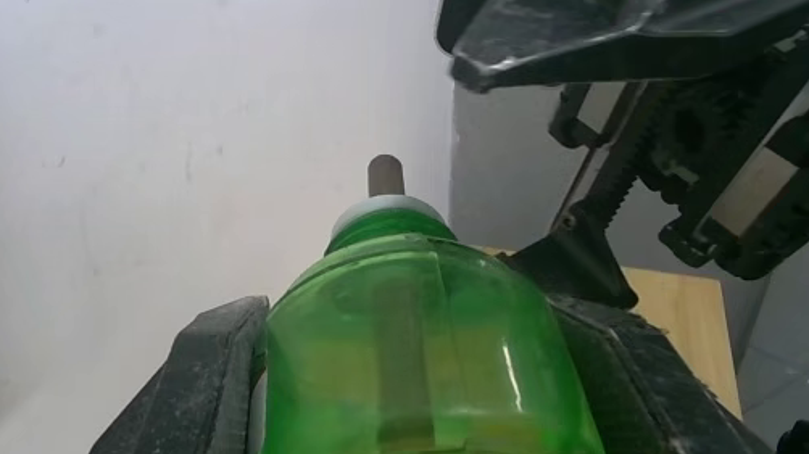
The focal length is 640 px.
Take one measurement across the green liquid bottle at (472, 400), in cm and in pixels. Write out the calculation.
Actual size ≈ 3.7 cm
Edge pixels: (268, 374), (591, 416)
Size in the image = √((591 − 268)² + (416 − 374)²) = 326 px
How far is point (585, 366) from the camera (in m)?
0.077
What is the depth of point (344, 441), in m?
0.065
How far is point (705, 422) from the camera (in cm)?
6.3
